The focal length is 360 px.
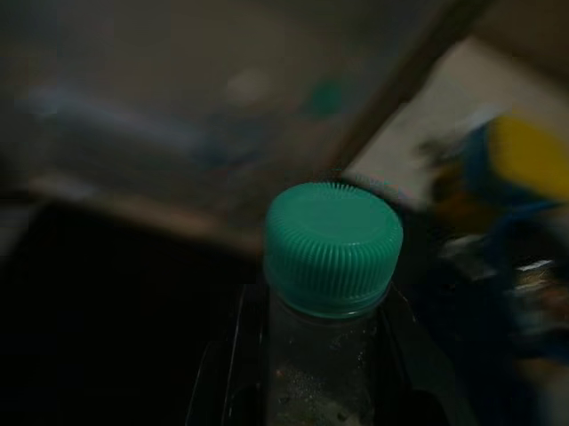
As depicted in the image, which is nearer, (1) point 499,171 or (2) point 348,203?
(2) point 348,203

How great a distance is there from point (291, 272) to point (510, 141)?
105.4 cm

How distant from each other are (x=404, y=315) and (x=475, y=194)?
103.6 cm

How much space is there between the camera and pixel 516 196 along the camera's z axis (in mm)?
886

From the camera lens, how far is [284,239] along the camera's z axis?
0.228 feet

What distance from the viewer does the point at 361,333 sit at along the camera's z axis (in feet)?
0.254

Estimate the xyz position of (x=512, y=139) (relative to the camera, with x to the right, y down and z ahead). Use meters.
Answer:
(0.593, -0.178, 0.930)

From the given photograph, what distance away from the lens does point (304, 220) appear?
2.83 inches

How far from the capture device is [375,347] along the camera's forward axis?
0.081m

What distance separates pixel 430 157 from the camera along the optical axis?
1.147 meters

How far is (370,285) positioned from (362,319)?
0.037 ft

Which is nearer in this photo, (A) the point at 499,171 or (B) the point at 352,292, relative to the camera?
(B) the point at 352,292

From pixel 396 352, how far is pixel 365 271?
2.0 centimetres

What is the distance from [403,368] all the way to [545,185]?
1.034 metres

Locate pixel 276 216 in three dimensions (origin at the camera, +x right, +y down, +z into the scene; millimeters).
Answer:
(-1, 2, 74)

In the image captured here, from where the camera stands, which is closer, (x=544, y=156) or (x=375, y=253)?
(x=375, y=253)

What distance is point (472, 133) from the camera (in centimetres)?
105.2

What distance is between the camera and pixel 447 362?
0.071 meters

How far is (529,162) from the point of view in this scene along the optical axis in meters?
0.909

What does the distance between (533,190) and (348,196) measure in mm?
1002

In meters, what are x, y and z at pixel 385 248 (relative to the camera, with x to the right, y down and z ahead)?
(0.019, 0.008, 0.068)
